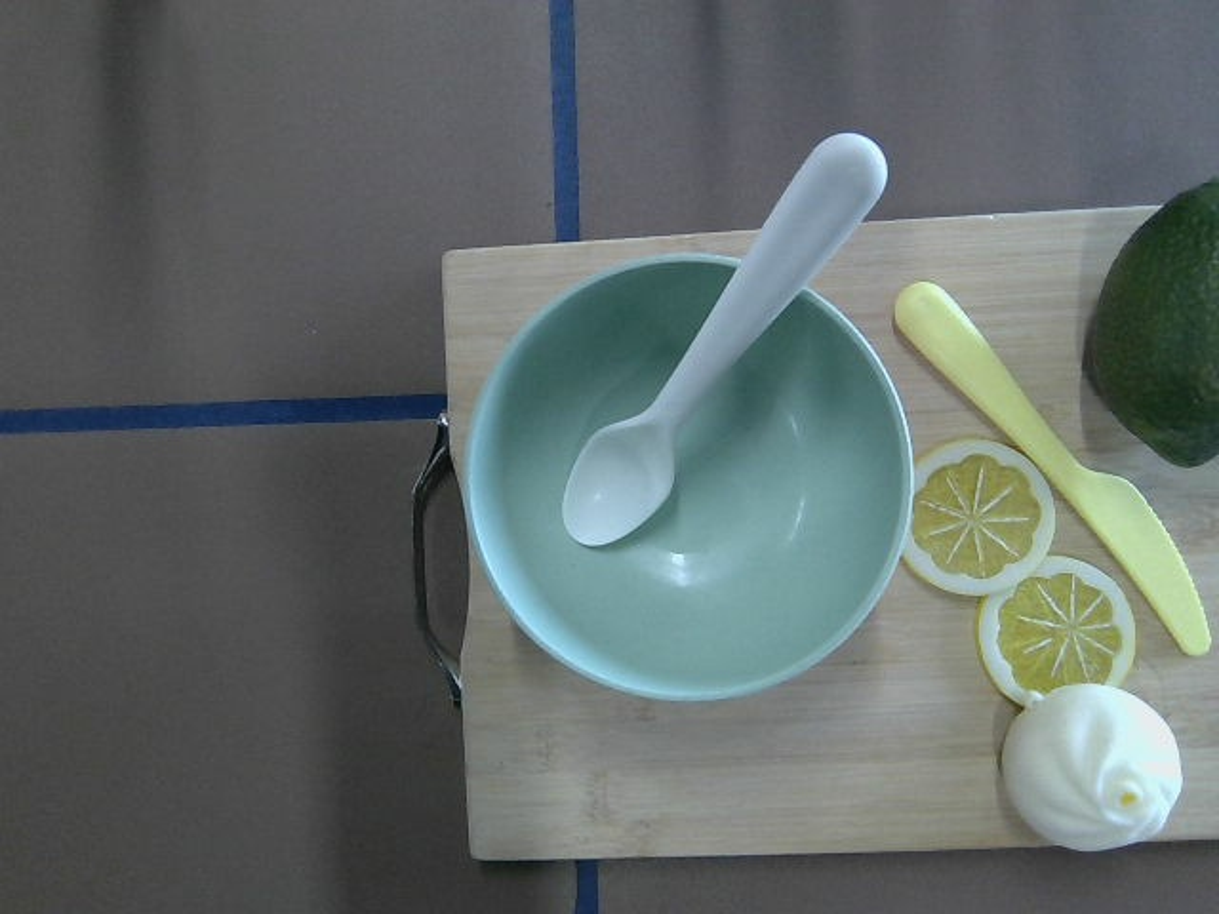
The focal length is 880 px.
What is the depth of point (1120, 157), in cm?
34.4
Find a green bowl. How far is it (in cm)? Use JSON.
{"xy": [762, 570], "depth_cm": 30.3}
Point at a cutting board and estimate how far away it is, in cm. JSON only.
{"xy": [762, 781], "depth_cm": 33.7}
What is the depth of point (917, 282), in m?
0.333
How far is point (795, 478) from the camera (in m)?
0.304
